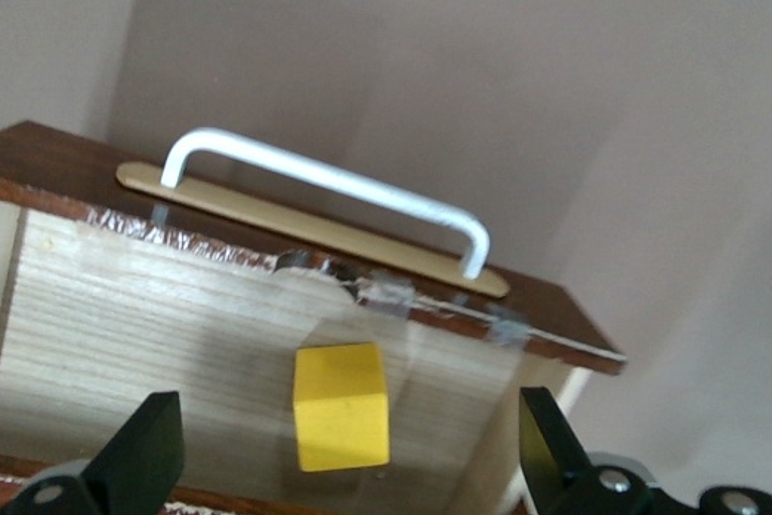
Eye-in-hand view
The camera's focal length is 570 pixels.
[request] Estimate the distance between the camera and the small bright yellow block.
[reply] 29.7 cm
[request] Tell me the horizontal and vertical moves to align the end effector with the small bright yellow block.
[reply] 1.3 cm to the left and 6.5 cm down
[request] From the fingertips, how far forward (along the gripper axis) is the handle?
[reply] 10.9 cm
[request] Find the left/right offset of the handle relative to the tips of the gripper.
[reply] 6.8 cm to the left
